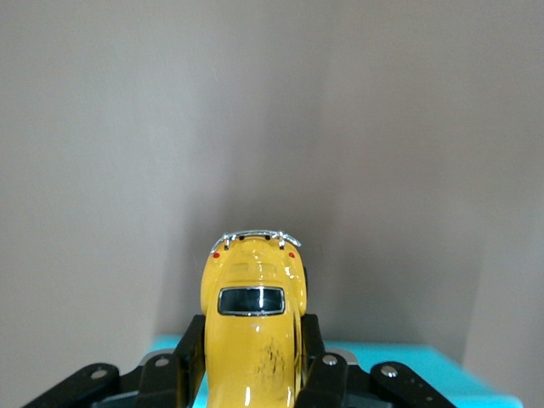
(1) From the camera, how far is the point at <371, 225>? Use centimetres. A rough figure will do.
Solution: 33
(2) From the camera, how far is the point at <19, 337>? Use centimetres. A rough figure will do.
Solution: 28
(3) From the camera, how far is the point at <169, 243>? Use centimetres. A rough figure will do.
Solution: 30
(4) From the camera, how far is the point at <331, 22>? Use centimetres. A rough figure will do.
Solution: 30
(5) From the camera, how far is the point at <130, 264>? Use centimetres. A rough figure will do.
Solution: 29
(6) From the camera, how far is the point at <182, 56>? Use centimetres. A rough figure will do.
Solution: 28
